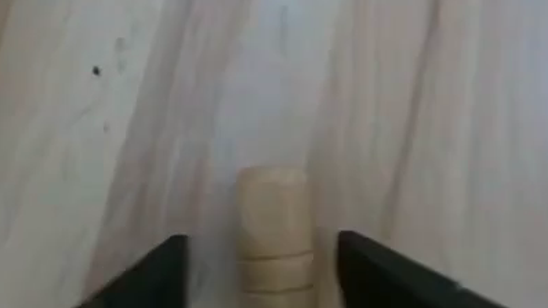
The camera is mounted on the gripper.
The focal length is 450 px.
The direct distance between the surface at (327,0) and the surface at (447,246) works out to 3 inches.
Between the surface at (447,246) and the surface at (398,299), the lens is nearest to the surface at (398,299).
The depth at the surface at (478,111) is 5 inches.
The depth offset of the surface at (435,93) relative to the surface at (174,207) is 1 inch.
Measured from the camera, the surface at (182,122) is 4 inches away.
In this image, the depth of the surface at (327,0) is roughly 5 inches.
